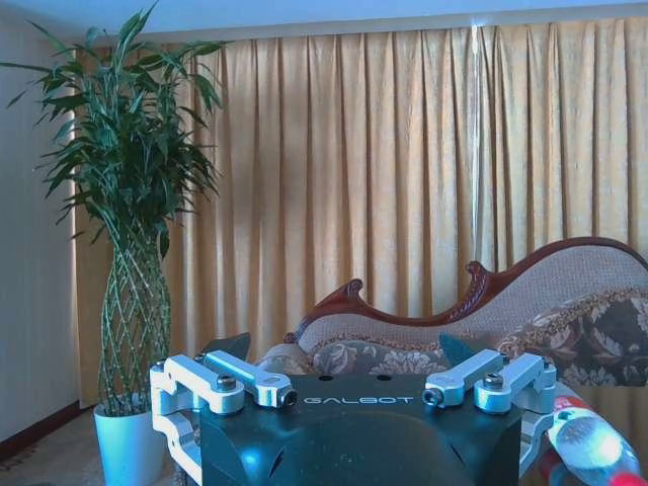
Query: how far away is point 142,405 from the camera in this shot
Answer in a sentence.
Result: I'd estimate 183 centimetres.
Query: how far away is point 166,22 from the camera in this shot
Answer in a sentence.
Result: I'd estimate 219 centimetres.
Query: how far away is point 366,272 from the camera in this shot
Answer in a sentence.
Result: I'd estimate 243 centimetres.
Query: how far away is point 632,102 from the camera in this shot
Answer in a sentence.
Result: I'd estimate 232 centimetres.
